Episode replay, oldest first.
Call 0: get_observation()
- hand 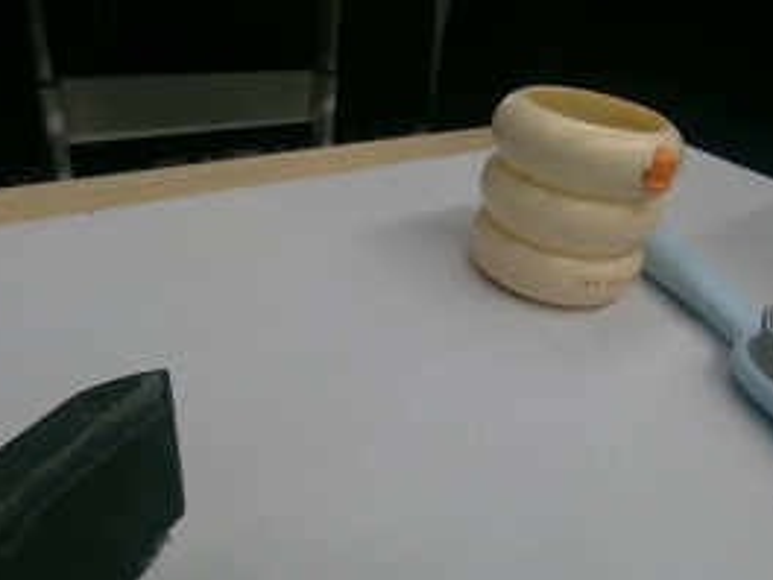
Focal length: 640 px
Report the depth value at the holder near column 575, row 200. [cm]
About 31.8 centimeters.

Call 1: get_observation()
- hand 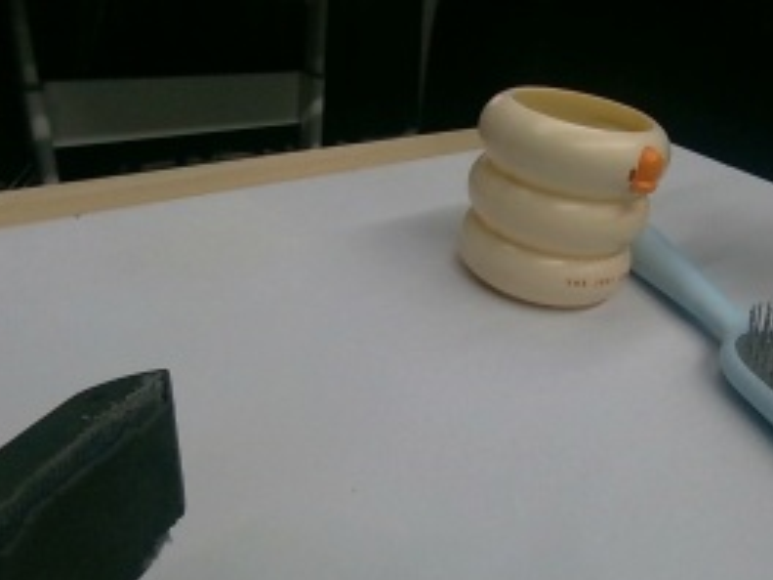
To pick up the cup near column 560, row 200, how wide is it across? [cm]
About 9.4 centimeters.

